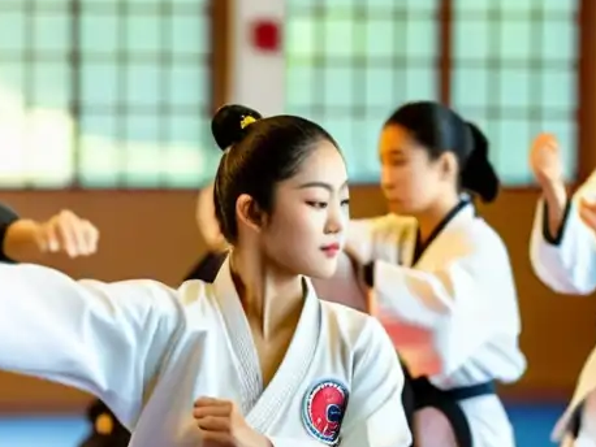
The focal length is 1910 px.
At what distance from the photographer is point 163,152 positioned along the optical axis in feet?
34.9

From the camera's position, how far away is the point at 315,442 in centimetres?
257

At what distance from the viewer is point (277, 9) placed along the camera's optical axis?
10220 millimetres

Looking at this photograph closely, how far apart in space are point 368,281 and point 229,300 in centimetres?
110

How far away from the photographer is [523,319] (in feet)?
35.4

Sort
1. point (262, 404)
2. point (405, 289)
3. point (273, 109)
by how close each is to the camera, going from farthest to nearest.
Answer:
point (273, 109) → point (405, 289) → point (262, 404)

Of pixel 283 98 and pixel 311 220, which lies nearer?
pixel 311 220

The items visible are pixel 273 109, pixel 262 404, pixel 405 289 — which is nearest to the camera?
pixel 262 404

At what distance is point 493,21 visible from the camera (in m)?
10.9

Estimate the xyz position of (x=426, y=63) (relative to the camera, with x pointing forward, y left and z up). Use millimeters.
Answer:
(10885, -726, 910)

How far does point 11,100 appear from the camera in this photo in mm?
10430

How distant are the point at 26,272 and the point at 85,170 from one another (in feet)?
26.7

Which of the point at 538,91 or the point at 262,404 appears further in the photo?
the point at 538,91

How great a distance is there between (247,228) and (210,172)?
8121mm

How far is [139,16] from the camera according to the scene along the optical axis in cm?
1052

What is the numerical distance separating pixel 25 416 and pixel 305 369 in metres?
7.46

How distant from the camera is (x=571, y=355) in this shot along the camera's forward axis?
10.8 meters

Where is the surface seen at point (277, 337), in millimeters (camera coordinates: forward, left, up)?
(2658, 28, -159)

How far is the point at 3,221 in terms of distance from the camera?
3336 millimetres

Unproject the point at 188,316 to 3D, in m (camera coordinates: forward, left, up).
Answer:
(2.60, 0.15, -0.13)

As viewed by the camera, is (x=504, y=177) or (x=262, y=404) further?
(x=504, y=177)

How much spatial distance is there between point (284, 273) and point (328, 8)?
8278 mm

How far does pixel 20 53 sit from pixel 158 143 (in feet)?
2.97
